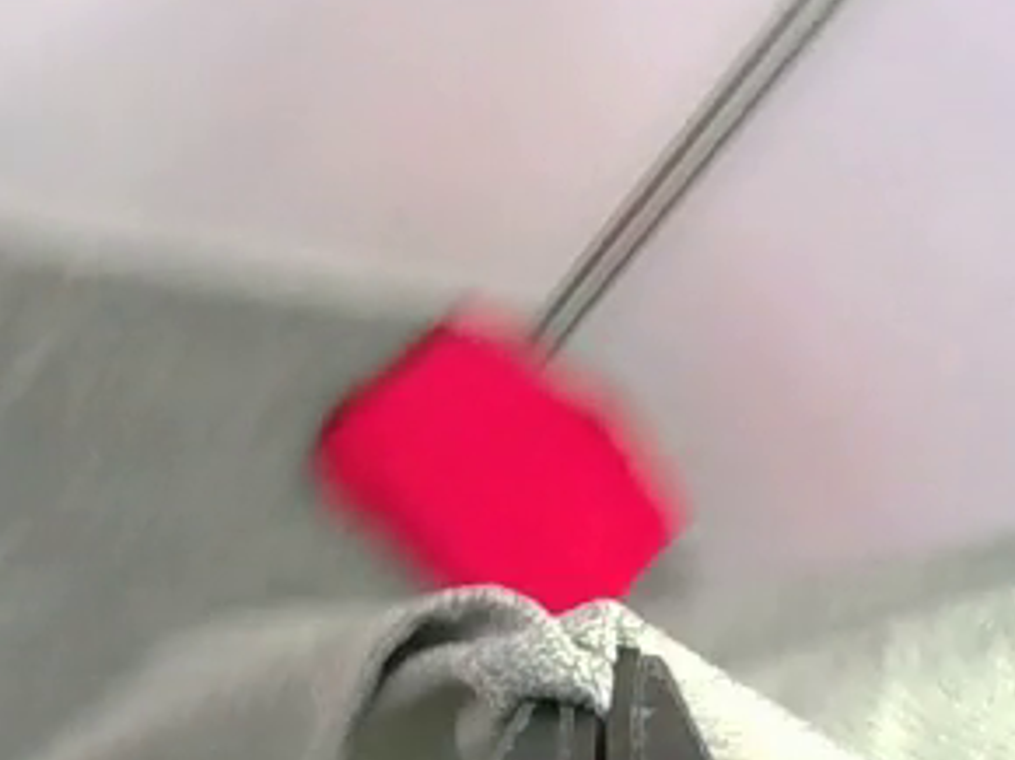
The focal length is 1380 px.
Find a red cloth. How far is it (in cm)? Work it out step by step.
Position in the image: (488, 467)
Edge pixels: (380, 376), (629, 586)
Apparent span = √((629 - 380)² + (586 - 376)²) = 326 px
Actual span ≈ 22.7 cm
Distance from the camera = focal length × actual span / apparent span = 1380 × 22.7 / 326 = 96.1 cm
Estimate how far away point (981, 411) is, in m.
0.972
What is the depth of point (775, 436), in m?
1.083
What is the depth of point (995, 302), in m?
0.965
